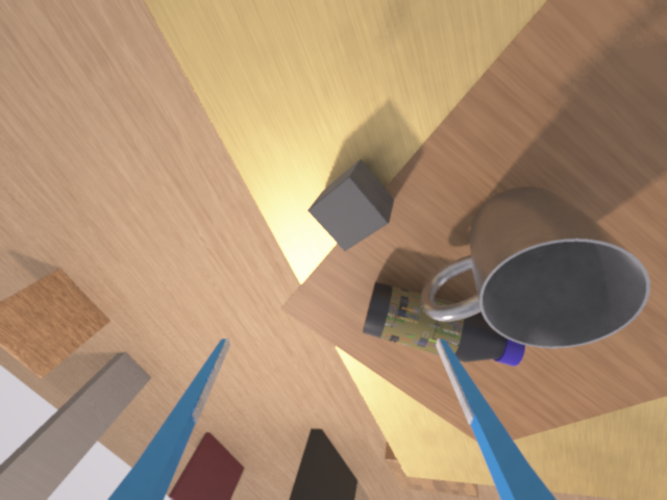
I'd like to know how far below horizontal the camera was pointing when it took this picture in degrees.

54°

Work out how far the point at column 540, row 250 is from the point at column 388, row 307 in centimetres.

11.7 cm

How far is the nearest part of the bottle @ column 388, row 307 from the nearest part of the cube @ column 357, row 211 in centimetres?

4.7 cm

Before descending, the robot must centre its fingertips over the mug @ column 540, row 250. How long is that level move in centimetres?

10.7 cm

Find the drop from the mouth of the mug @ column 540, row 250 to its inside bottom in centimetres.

7.5 cm

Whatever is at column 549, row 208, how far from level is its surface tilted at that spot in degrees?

88°

